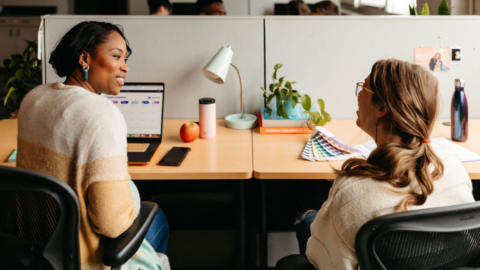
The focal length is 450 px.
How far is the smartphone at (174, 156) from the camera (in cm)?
158.7
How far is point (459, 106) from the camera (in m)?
1.759
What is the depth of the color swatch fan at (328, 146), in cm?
163.6
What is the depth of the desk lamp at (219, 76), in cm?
196.7
